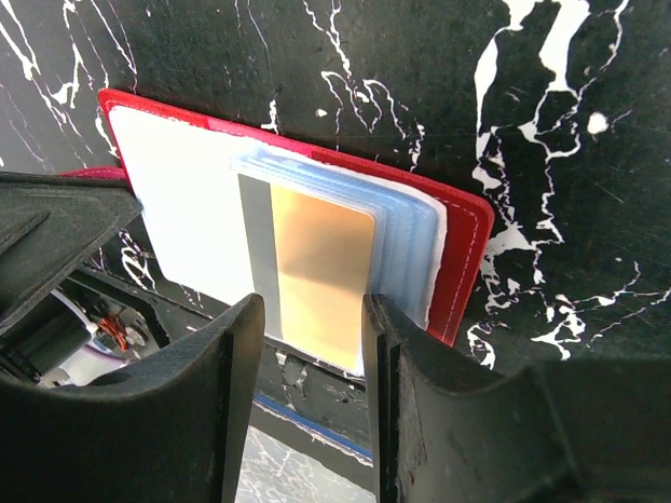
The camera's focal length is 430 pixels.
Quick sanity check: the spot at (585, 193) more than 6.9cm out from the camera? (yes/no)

Yes.

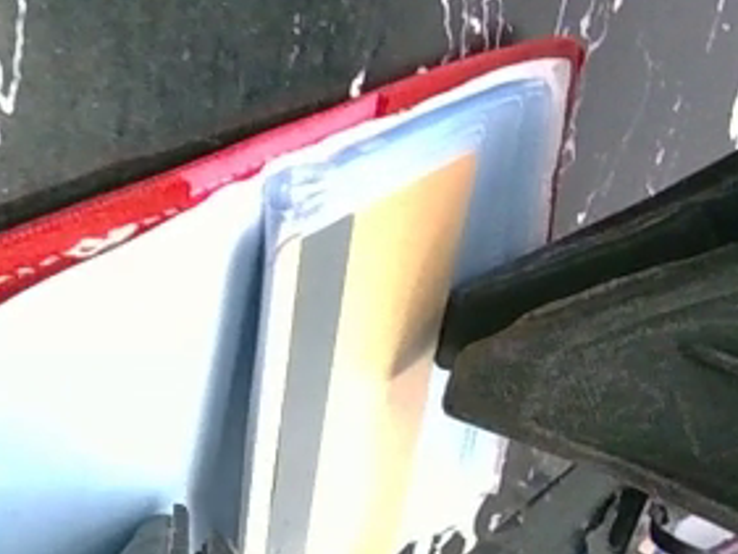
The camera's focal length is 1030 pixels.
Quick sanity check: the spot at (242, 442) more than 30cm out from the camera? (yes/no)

No.

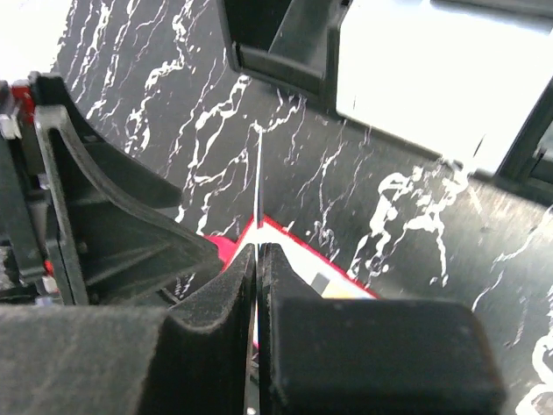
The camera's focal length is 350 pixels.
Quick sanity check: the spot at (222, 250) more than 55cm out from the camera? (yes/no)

No.

